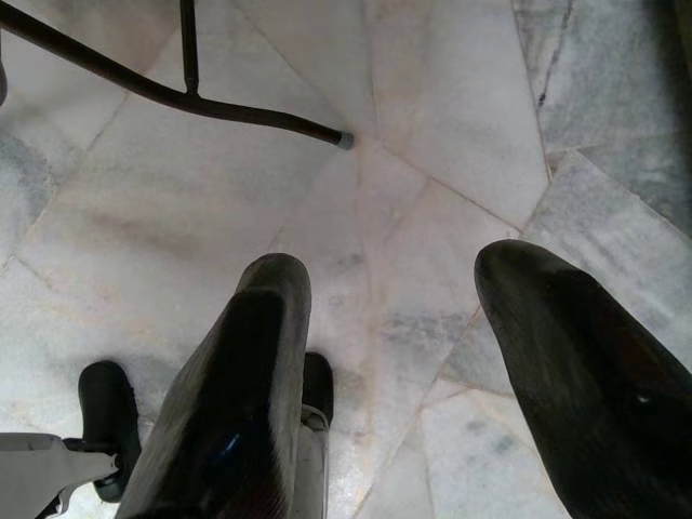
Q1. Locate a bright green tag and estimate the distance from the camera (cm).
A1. bright green tag not visible

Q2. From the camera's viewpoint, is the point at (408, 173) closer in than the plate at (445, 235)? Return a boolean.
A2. no plate visible

